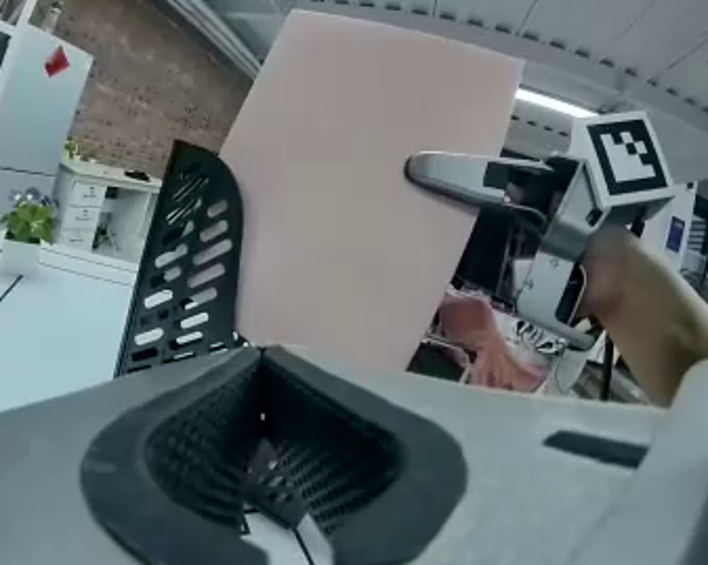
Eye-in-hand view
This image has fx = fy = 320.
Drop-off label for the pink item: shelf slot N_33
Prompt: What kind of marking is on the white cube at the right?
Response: It has a black and white square pattern, like a printed fiducial marker.

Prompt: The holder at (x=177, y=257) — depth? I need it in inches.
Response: 10.9 inches

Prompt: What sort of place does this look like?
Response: It looks like an indoor workspace with a brick wall, white furniture and a pale ceiling.

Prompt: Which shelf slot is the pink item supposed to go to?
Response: It should go to shelf slot N_33.

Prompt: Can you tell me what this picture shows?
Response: A tilted view of a room shows a flat pale pink object between a slotted black gripper part and a metal finger-like piece, with a hand or arm at the right.

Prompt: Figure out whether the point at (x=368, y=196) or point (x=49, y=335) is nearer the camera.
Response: The point at (x=368, y=196)

